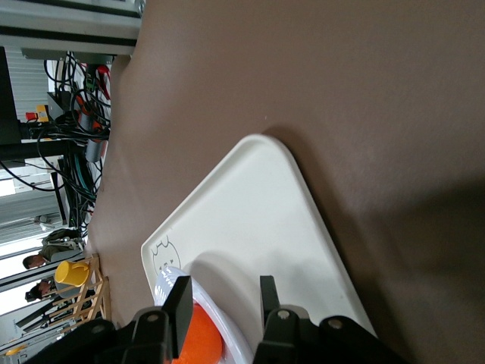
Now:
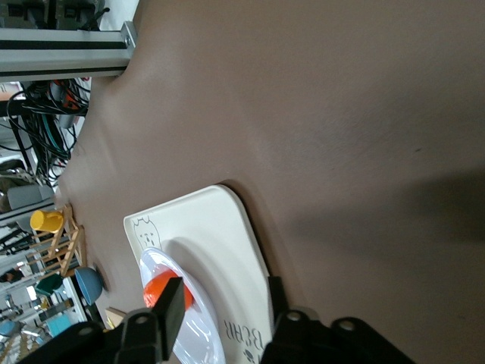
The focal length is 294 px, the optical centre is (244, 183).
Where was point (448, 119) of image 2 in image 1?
out of view
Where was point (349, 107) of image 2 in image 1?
out of view
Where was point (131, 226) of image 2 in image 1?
[150, 258]
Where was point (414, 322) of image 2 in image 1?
out of view
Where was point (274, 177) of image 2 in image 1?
[347, 81]
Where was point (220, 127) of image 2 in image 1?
[253, 51]
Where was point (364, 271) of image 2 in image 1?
out of view
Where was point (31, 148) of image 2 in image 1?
[65, 197]
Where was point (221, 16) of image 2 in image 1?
out of view
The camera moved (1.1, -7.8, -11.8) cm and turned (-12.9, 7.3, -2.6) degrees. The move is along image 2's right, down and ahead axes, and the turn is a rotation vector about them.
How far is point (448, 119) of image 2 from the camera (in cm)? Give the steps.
Same point in image 1: out of view, so can't triangulate
Depth by eye ~ 15.4 cm
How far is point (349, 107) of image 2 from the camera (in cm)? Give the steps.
Same point in image 1: out of view, so can't triangulate
Depth by eye ~ 19.1 cm
